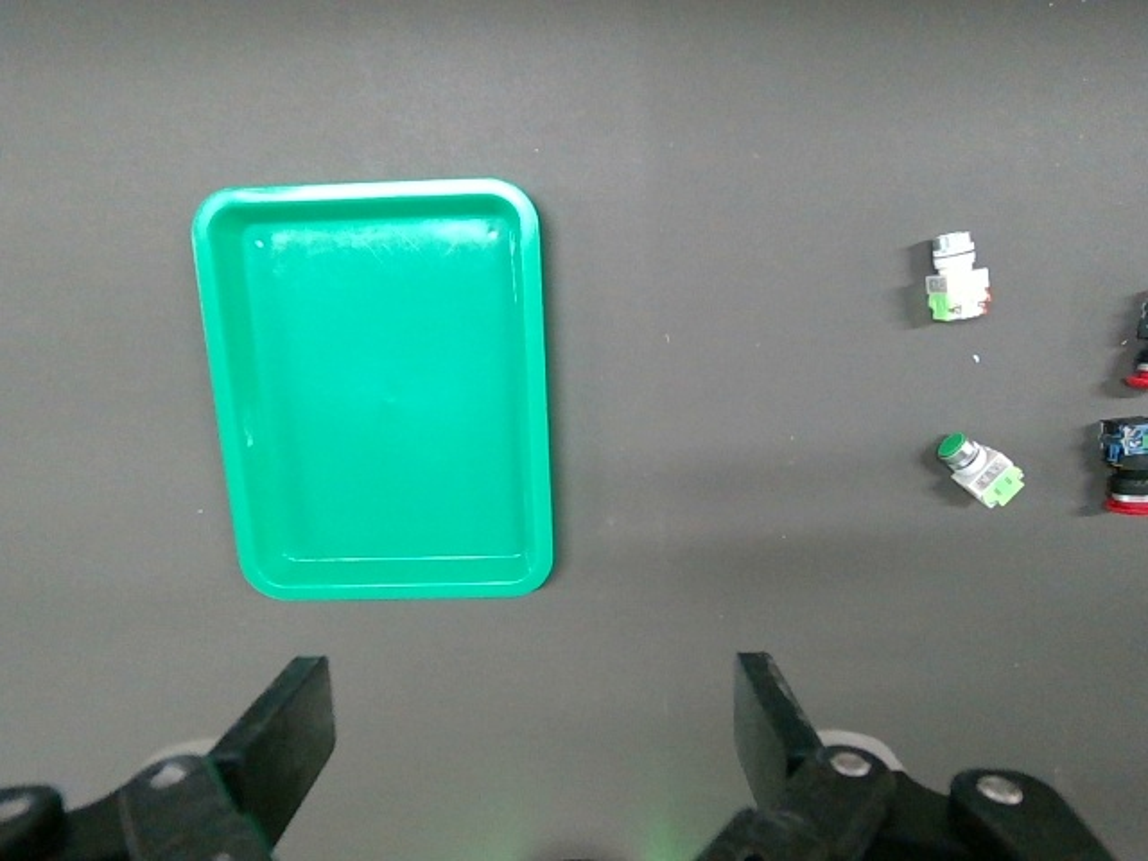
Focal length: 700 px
the green tray seen at 372,309 width across: 10.3 in
the green tray seen at 372,309 camera depth: 21.9 in
